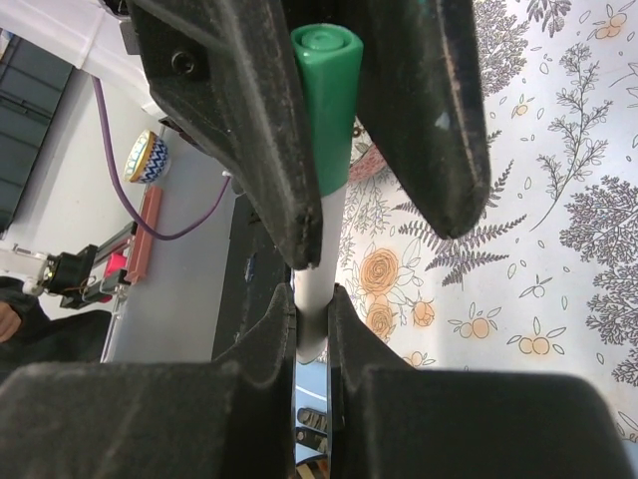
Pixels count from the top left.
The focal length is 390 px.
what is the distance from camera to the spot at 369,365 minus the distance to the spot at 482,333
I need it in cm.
-17.1 cm
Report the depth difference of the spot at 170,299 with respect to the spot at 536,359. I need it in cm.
39.9 cm
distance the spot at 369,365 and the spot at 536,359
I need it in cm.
18.9 cm
